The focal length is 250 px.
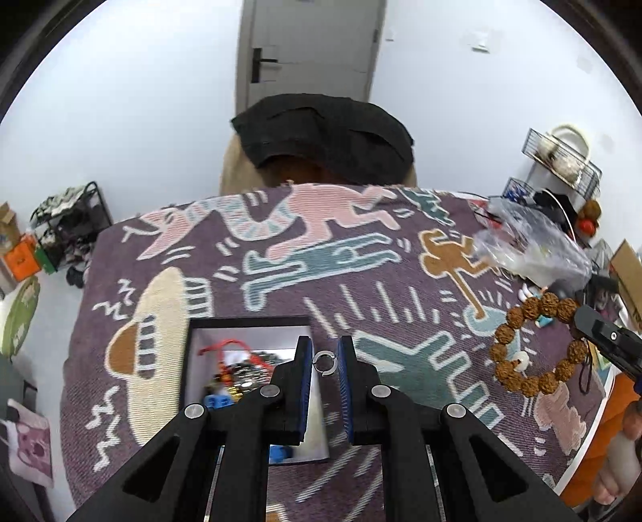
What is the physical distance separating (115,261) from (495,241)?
0.647 meters

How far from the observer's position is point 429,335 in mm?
269

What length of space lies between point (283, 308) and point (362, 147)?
1.577ft

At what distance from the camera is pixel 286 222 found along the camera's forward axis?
38.2cm

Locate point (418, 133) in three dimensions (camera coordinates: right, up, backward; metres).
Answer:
(0.514, 0.782, -1.093)

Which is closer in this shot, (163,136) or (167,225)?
(167,225)

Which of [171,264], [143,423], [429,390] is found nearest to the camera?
[143,423]

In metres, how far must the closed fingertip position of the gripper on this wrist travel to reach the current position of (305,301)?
0.154

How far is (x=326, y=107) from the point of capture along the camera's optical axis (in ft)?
1.731

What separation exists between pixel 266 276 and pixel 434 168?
1144 millimetres

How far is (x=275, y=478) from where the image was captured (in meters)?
0.153

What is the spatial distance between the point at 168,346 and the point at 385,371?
230 millimetres

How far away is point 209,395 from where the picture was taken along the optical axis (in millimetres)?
186

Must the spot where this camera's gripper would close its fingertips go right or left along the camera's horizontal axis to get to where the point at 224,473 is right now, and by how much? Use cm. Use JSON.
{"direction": "left", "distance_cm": 2.4}

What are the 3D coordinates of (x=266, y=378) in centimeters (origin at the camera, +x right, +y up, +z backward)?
(-4.9, -8.4, -19.6)

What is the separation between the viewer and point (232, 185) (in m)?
0.524

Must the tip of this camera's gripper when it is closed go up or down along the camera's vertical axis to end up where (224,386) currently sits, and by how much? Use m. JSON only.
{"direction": "down", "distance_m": 0.060}

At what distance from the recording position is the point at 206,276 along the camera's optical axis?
29.0 cm

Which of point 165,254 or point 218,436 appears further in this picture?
point 165,254

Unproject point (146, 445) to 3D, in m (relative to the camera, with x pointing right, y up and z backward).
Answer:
(-0.053, -0.050, -0.047)

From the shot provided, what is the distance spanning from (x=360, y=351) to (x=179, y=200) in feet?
5.658

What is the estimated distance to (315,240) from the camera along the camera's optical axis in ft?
1.177

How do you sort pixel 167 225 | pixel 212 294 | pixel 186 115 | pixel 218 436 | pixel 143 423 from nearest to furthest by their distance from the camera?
pixel 218 436 < pixel 143 423 < pixel 212 294 < pixel 167 225 < pixel 186 115

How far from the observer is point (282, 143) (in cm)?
48.5

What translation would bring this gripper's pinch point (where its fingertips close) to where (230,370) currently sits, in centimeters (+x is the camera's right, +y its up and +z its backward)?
(-8.2, -4.6, -6.9)

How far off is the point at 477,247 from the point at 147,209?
1885 mm
